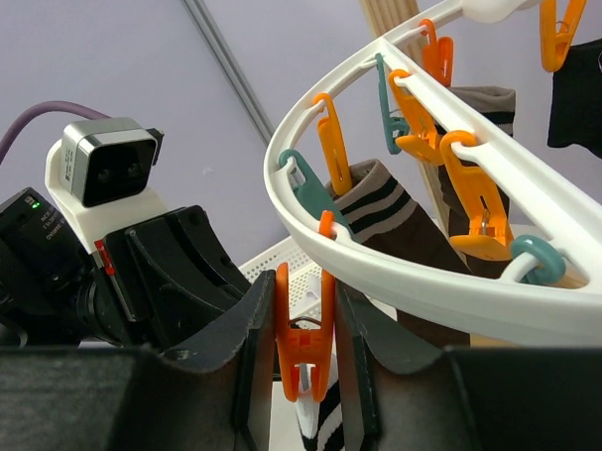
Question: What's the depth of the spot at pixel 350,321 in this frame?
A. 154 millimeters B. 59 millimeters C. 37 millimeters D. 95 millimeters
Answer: D

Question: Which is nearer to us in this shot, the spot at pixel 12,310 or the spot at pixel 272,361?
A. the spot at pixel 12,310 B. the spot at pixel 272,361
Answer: B

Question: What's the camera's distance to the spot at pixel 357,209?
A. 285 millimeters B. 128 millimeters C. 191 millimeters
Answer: A

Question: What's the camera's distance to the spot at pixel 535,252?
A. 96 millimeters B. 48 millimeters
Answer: A

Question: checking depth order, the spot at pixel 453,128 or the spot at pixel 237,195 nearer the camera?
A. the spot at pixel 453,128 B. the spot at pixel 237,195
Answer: A

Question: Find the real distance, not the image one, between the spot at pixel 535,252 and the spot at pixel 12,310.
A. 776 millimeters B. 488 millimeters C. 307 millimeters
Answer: C

